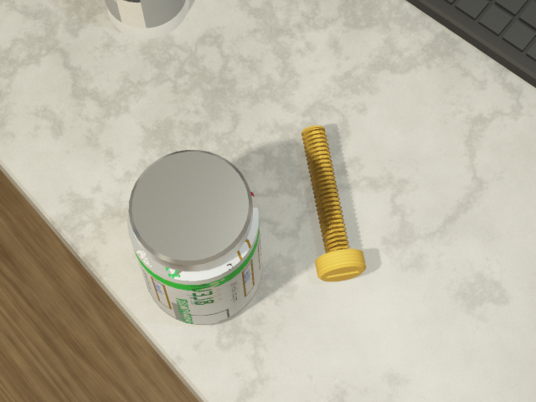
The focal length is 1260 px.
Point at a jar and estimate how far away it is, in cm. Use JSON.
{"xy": [196, 236], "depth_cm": 67.8}
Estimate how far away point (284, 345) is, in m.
0.774
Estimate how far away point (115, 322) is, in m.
1.685
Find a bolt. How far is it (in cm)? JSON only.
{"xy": [329, 212], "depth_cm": 78.0}
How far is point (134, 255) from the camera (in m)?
0.796
